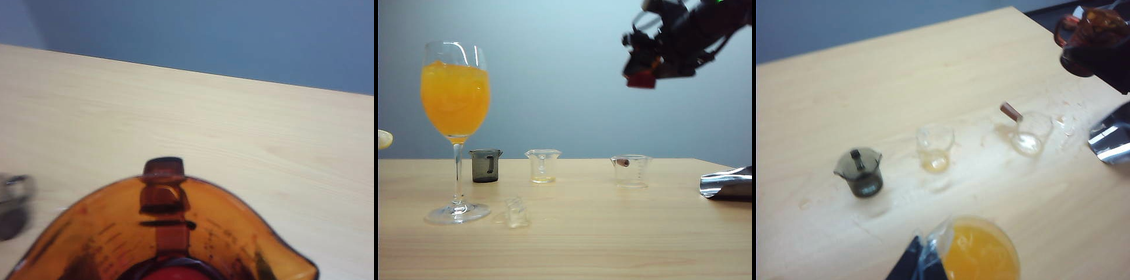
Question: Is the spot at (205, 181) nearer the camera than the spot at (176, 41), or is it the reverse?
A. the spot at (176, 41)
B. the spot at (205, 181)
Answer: B

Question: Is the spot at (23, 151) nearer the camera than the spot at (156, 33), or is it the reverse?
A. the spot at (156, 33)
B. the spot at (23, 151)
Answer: B

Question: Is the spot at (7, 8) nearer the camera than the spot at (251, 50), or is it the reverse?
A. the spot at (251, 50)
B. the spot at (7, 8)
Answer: A

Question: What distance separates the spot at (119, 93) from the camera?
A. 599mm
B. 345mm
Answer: A

